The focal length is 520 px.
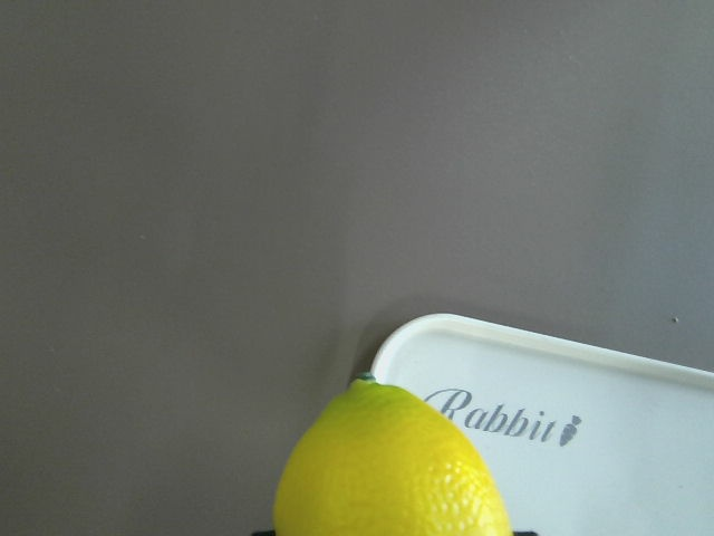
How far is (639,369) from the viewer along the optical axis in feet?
0.914

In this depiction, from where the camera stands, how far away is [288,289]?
250 mm

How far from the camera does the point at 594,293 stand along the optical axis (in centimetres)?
27.8

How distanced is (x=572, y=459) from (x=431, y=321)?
108mm

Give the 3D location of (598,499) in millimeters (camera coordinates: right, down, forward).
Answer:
(127, 120, 273)

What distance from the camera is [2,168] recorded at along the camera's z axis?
0.230 meters

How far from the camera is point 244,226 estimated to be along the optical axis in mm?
248

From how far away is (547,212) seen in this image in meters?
0.275

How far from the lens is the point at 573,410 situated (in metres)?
0.272

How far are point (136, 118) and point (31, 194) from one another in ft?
0.188

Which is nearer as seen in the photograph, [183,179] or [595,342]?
[183,179]

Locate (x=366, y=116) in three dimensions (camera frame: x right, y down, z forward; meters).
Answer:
(0.004, -0.077, 0.260)

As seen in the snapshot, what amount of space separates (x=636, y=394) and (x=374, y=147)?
0.631 feet

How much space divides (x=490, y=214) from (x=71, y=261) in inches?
7.98

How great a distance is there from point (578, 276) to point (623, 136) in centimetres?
8.2

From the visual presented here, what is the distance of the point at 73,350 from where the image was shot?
233mm

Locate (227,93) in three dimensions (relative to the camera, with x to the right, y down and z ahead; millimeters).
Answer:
(-62, -85, 248)

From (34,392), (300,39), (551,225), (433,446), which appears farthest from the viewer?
(551,225)

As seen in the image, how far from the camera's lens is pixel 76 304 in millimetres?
234

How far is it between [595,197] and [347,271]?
141 millimetres

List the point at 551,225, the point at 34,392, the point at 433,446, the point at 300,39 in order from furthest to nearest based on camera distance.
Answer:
the point at 551,225, the point at 300,39, the point at 34,392, the point at 433,446

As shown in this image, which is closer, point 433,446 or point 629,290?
point 433,446
